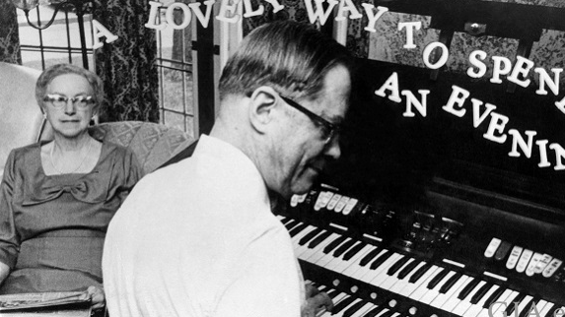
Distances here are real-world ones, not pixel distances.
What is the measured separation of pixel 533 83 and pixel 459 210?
1.27ft

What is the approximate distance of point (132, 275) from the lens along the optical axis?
3.44 ft

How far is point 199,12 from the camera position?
1.50 m

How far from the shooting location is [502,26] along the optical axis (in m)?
1.37

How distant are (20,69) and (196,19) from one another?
20.1 inches

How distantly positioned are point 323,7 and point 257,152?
56 cm

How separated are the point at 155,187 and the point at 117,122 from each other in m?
0.97

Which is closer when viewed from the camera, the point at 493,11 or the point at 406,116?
the point at 493,11

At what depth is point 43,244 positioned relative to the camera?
1.66 m

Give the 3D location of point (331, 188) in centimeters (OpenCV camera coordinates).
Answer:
(15, 9, 171)

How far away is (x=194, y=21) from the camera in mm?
1795

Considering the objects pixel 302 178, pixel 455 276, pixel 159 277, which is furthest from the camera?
pixel 455 276

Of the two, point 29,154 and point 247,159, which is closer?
point 247,159

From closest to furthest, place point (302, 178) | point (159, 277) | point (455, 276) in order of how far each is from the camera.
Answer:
1. point (159, 277)
2. point (302, 178)
3. point (455, 276)

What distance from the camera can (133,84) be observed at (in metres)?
1.90

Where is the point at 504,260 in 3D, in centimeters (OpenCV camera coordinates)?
(54, 25, 141)

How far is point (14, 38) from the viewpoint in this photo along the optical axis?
164 cm

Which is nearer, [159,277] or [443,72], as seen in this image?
[159,277]

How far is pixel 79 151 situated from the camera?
5.53 ft

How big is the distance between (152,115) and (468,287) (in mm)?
1236

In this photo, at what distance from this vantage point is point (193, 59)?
1730 millimetres

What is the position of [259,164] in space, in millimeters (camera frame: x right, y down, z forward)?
(-43, 12, 1104)

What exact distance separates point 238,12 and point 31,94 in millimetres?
626
